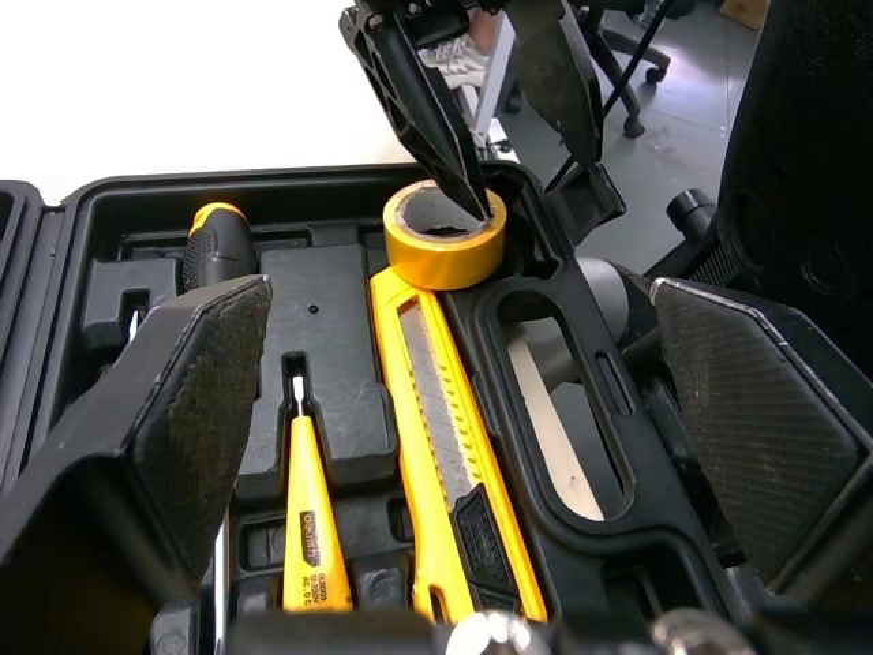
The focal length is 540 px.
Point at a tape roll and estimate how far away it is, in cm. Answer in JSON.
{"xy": [441, 249], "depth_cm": 20.6}
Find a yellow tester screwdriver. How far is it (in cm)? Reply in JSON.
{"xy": [317, 579], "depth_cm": 14.5}
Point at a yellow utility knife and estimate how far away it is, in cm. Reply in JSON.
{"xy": [474, 566], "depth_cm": 15.3}
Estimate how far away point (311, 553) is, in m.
0.15
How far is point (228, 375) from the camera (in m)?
0.08
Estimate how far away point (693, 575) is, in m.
0.15
